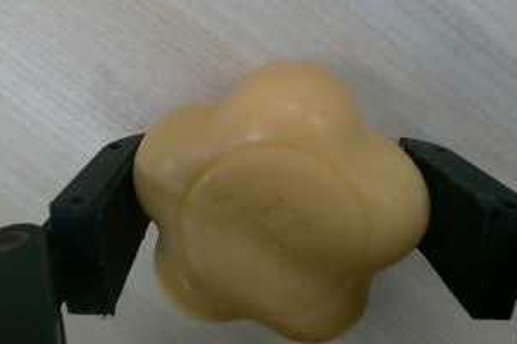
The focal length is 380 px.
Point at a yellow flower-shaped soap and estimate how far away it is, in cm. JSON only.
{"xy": [283, 193], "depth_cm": 6.6}
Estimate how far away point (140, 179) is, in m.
0.08
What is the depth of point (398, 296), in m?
0.12
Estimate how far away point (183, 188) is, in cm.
7.2
